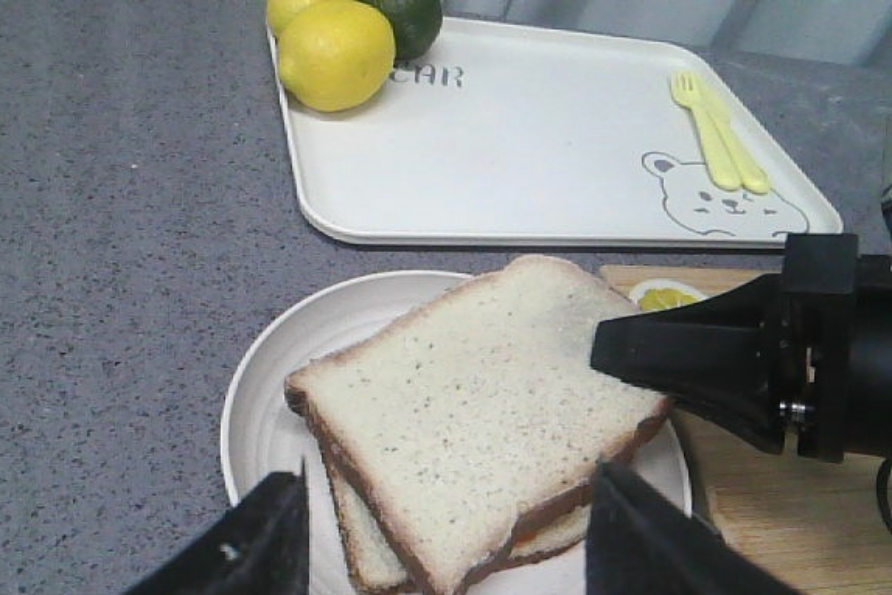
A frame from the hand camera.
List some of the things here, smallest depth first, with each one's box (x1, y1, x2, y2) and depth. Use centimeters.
1. yellow lemon: [278, 0, 395, 112], 46.8 cm
2. white tray: [278, 17, 842, 250], 54.1 cm
3. yellow knife: [690, 73, 771, 194], 56.6 cm
4. yellow knife: [670, 71, 741, 191], 63.9 cm

